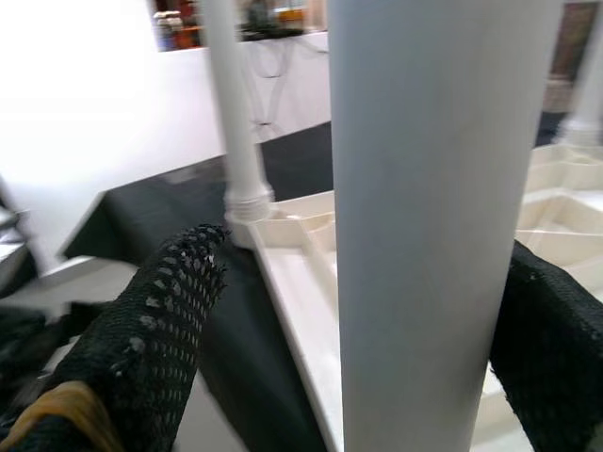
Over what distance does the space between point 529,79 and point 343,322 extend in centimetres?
5.1

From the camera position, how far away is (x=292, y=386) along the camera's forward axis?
0.25m

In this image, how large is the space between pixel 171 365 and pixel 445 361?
49mm

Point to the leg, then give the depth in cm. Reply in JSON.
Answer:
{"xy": [443, 227], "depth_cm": 5.9}

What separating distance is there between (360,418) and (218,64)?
366mm

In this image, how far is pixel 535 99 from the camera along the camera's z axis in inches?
2.19

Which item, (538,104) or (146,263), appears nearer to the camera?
(538,104)

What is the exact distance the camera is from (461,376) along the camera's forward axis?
2.84 inches

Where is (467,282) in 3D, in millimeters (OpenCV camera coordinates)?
(27, 10, 63)

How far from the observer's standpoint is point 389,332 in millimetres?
70

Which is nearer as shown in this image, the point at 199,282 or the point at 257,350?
the point at 199,282

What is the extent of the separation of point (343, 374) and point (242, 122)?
14.14 inches

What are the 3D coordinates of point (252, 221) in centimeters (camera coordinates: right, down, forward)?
(-5.4, 0.0, 40.9)

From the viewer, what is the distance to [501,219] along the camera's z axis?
0.06 metres

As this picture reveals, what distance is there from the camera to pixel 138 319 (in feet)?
0.20

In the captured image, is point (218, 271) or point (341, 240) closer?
point (341, 240)

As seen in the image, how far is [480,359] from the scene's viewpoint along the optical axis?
0.07 m

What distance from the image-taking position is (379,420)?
0.08 metres
